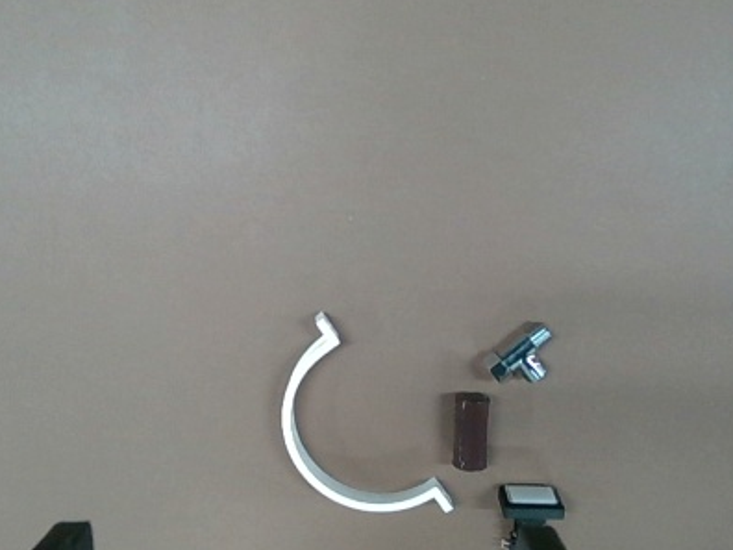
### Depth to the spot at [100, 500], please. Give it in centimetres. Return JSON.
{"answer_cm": 62.3}

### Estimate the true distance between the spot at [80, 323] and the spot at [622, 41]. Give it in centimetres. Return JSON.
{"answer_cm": 50.2}

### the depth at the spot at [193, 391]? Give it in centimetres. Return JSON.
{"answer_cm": 61.1}

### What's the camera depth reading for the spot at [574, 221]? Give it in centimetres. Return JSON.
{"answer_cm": 59.5}

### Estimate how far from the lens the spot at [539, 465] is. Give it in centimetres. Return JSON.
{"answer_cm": 62.0}

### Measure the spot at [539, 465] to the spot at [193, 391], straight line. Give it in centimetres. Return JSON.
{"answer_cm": 30.6}

